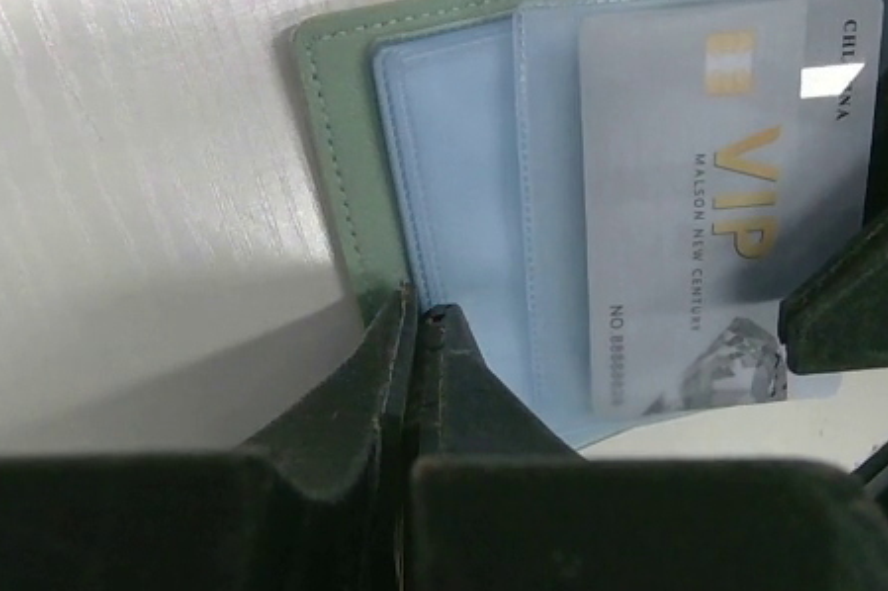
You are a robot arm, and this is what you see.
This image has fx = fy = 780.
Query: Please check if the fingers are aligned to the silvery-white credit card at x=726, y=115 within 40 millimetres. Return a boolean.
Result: False
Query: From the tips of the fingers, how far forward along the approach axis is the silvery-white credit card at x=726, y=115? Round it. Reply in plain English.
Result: The fingertips would draw level with the silvery-white credit card at x=726, y=115 after a forward move of 3 centimetres.
